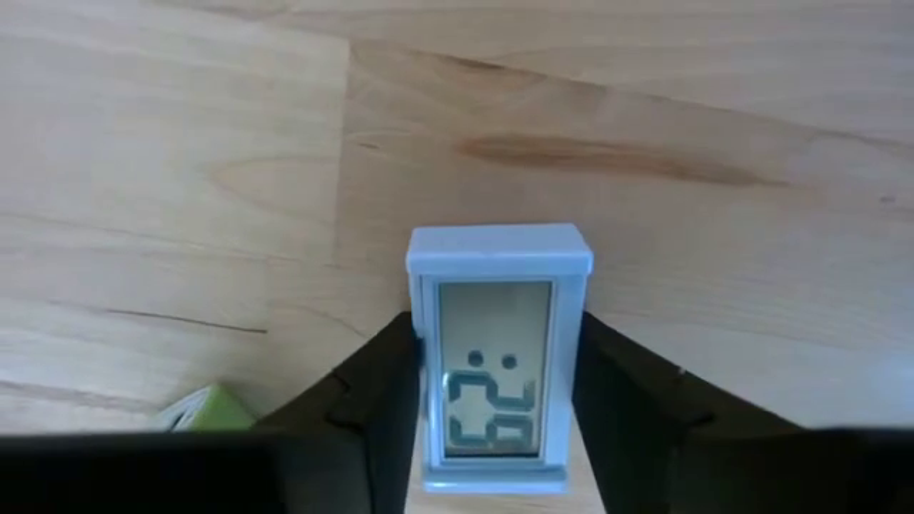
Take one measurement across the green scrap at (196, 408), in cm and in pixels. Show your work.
Actual size ≈ 1.9 cm
Edge pixels: (164, 409), (247, 407)
Size in pixels = √((247 − 164)² + (409 − 407)²) = 83 px
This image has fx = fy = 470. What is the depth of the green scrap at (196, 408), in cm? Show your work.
Depth = focal length × actual size ÷ size in pixels = 470 × 1.9 ÷ 83 = 10.8 cm
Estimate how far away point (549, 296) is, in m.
0.09
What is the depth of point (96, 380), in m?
0.10
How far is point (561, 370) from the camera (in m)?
0.10
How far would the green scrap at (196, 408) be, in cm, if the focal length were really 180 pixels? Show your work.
Depth = focal length × actual size ÷ size in pixels = 180 × 1.9 ÷ 83 = 4.1 cm
